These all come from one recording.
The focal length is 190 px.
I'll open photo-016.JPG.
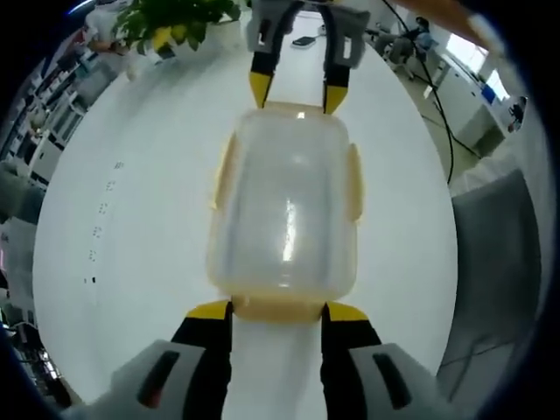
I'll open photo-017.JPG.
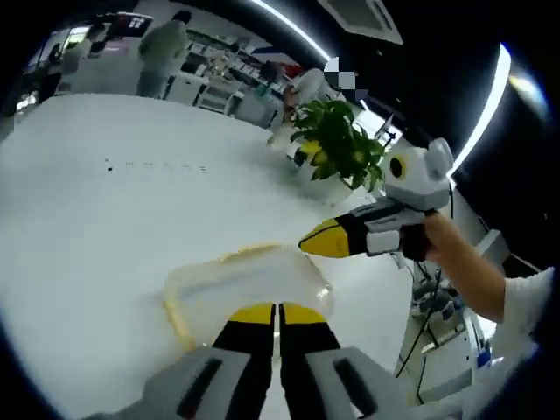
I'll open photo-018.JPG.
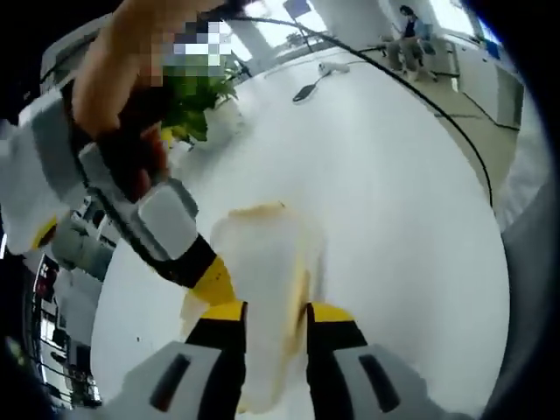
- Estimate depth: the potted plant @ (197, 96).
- approximately 14.6 inches
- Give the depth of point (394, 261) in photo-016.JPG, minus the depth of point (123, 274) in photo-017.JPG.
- 1.4 inches
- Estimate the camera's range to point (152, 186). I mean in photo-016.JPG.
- approximately 8.8 inches
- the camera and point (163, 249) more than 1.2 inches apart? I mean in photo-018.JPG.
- yes
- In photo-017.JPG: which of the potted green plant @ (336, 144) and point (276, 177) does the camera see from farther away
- point (276, 177)
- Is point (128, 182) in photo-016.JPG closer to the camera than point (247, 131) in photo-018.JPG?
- yes
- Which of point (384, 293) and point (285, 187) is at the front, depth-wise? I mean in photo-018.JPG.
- point (384, 293)
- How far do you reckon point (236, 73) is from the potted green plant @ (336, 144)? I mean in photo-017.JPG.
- approximately 209.1 inches
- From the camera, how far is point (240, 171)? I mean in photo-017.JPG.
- approximately 18.7 inches
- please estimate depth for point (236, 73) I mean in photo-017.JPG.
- approximately 155.3 inches
